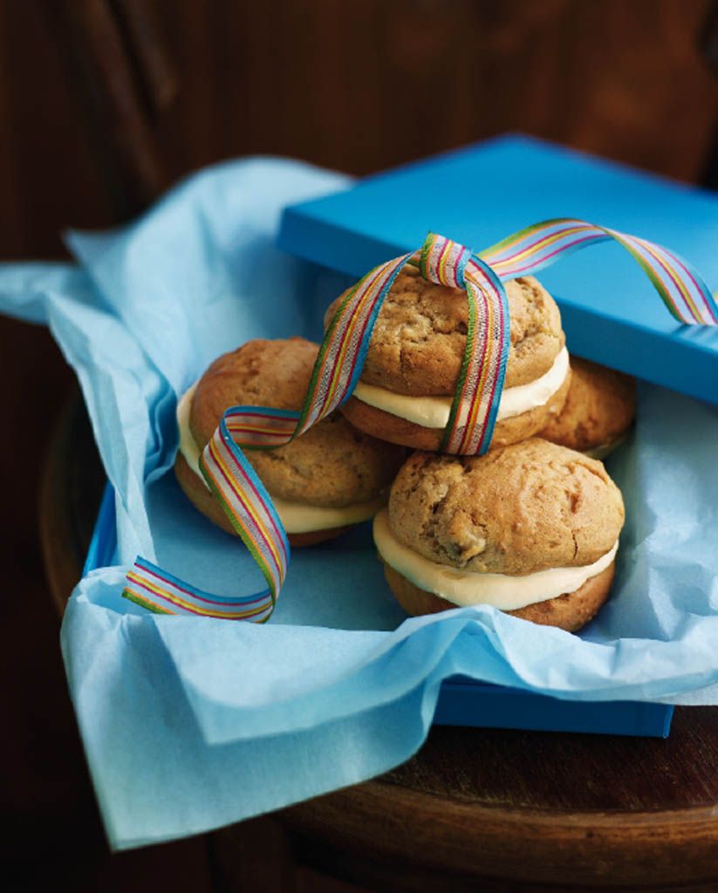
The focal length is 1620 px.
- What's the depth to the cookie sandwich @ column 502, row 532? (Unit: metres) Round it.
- Roughly 0.44 m
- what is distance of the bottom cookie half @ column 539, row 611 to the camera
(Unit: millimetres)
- Roughly 453 mm
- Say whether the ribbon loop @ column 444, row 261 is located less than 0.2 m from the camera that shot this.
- No
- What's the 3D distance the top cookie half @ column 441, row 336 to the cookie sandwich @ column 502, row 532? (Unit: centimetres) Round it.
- Roughly 6 cm
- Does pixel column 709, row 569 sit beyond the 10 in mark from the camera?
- Yes
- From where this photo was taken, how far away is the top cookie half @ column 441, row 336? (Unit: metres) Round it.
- Roughly 0.46 m
